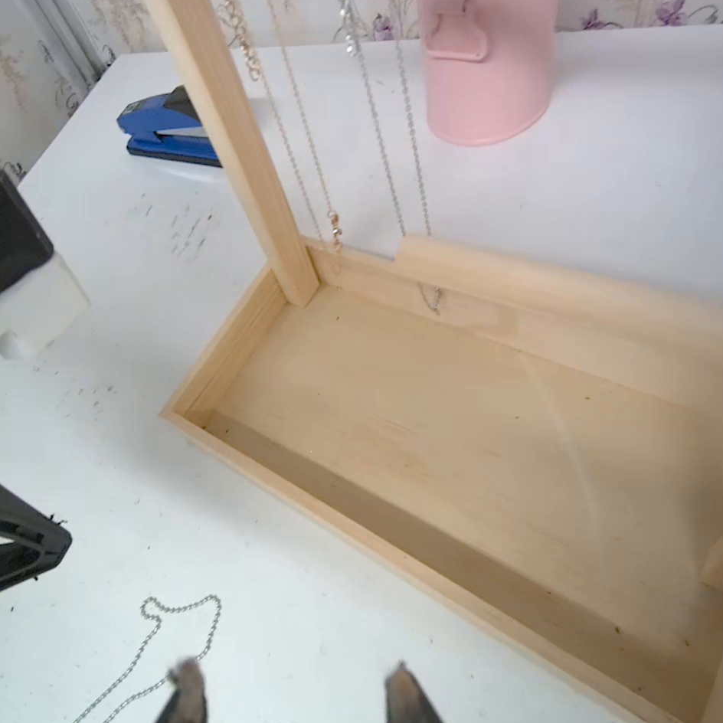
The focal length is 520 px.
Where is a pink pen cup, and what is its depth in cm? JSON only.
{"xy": [488, 7], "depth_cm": 31.3}
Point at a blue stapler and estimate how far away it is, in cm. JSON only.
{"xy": [161, 125], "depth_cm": 48.6}
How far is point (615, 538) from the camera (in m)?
0.245
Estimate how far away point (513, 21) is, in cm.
32.0
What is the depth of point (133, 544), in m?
0.328
